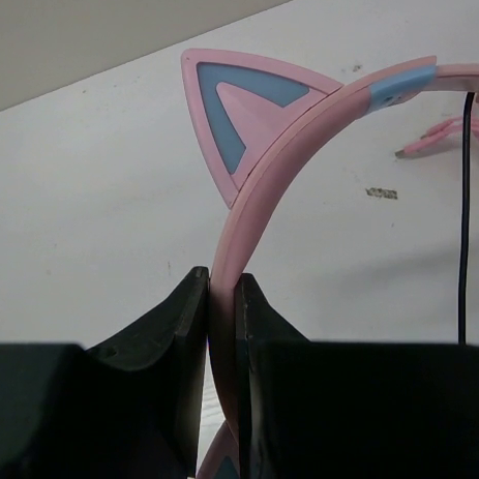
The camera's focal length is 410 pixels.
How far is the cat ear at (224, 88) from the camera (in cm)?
12.9
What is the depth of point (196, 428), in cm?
11.1
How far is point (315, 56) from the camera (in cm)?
50.1
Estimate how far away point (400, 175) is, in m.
0.420
